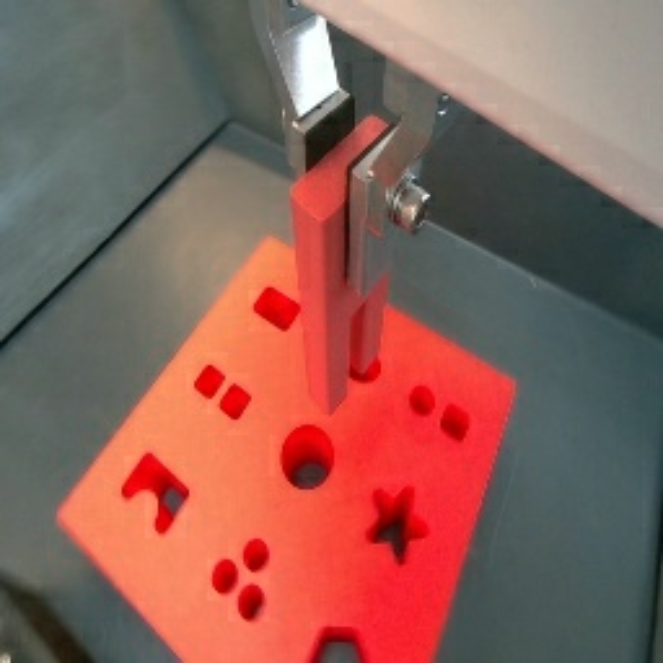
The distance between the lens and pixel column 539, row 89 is 65 millimetres.
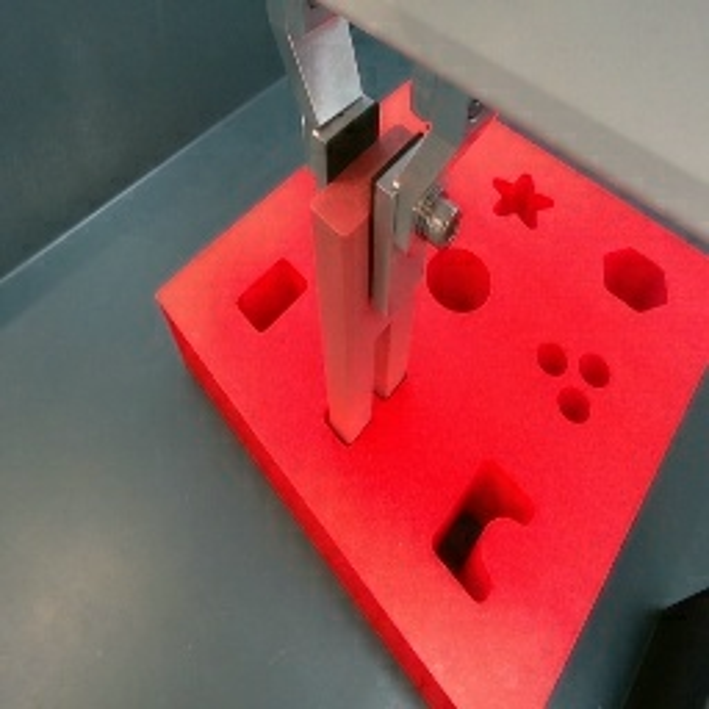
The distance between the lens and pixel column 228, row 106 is 390 millimetres.
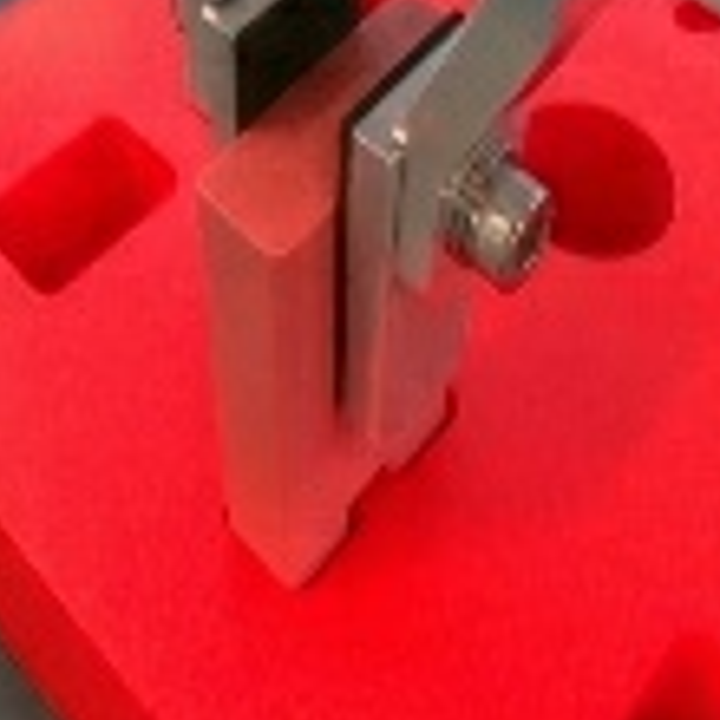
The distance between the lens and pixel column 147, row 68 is 223 millimetres.
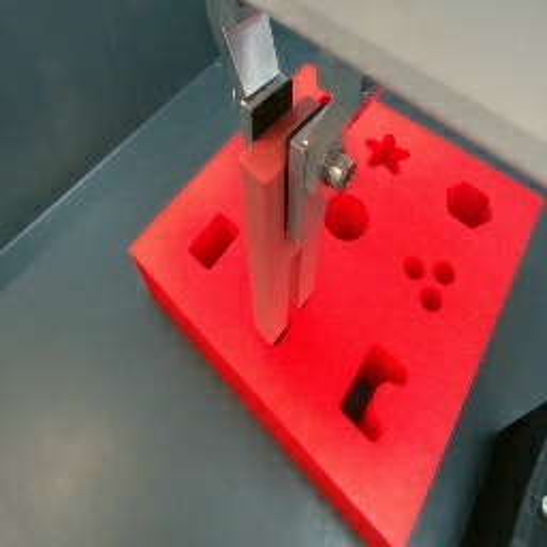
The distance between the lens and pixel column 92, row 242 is 322 millimetres.
